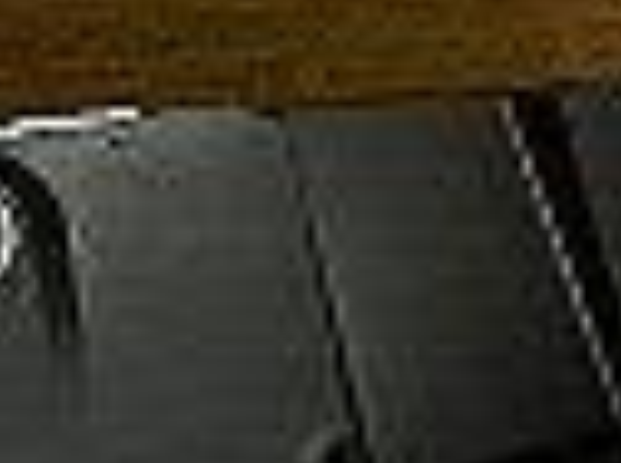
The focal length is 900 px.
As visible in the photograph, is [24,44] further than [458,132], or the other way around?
[24,44]

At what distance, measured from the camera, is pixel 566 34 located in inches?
33.41

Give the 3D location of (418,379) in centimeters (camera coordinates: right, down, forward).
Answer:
(6.6, 8.9, 54.0)

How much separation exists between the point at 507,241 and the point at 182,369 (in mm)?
230

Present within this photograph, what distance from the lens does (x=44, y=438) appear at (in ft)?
1.522

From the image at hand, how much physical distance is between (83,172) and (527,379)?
289 millimetres

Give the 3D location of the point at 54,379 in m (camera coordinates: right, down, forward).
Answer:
(-0.121, 0.071, 0.470)

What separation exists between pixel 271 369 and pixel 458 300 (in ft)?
0.452

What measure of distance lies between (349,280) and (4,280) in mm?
189

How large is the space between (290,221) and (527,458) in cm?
20.4

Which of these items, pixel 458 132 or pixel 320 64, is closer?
pixel 458 132

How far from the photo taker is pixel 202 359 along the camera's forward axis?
1.597 feet

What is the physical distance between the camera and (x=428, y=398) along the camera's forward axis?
0.539m

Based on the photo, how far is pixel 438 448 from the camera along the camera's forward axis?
1.739 feet

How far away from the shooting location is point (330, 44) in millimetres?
808

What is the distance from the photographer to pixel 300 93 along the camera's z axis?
28.47 inches

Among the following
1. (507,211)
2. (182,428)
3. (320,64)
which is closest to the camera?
(182,428)

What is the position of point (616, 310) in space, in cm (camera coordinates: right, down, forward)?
(19.6, 5.2, 55.8)

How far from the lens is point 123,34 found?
809mm

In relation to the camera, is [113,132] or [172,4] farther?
[172,4]

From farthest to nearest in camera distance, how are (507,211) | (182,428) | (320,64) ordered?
(320,64) > (507,211) > (182,428)

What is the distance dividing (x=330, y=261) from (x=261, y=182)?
0.234 ft

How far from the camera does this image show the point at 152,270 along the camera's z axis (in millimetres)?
491
